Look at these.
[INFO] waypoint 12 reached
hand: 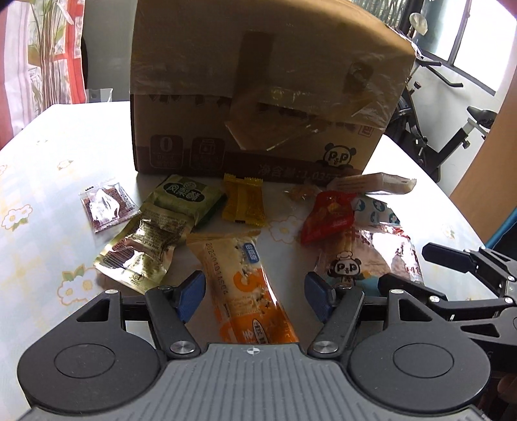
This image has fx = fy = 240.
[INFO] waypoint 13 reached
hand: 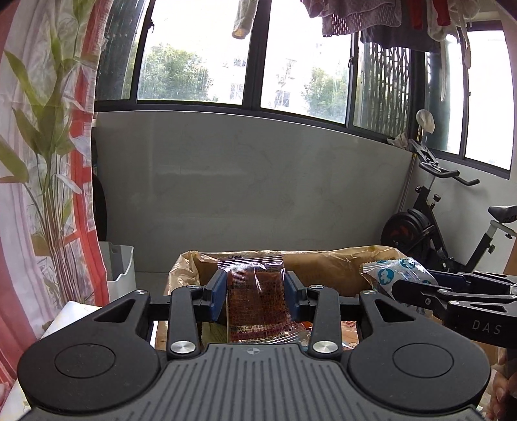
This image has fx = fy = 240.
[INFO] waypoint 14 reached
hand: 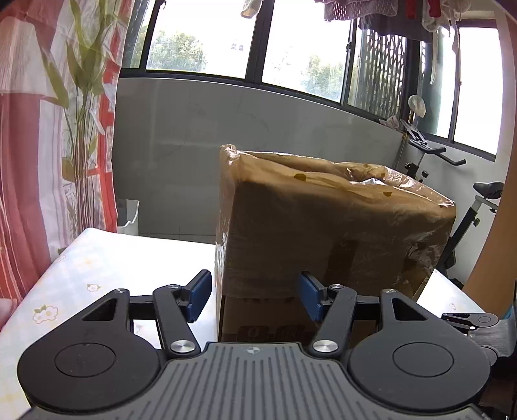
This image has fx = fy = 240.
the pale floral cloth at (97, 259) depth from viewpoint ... 15.1 inches
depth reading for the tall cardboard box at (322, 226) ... 8.2 inches
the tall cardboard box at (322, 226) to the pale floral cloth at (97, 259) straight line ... 15.9 inches
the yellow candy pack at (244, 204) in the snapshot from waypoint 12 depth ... 9.4 inches
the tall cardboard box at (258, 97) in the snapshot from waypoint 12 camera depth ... 8.2 inches
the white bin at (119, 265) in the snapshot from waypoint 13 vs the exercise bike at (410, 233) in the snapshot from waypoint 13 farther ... the exercise bike
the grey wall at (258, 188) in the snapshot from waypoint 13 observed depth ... 56.5 inches
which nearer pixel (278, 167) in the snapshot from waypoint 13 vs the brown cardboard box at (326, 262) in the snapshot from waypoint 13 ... the brown cardboard box at (326, 262) in the snapshot from waypoint 13
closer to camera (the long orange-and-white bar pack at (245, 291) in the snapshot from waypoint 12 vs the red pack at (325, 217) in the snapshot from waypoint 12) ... the long orange-and-white bar pack
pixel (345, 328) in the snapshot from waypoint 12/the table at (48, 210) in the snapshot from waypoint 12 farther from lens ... the table at (48, 210) in the snapshot from waypoint 12
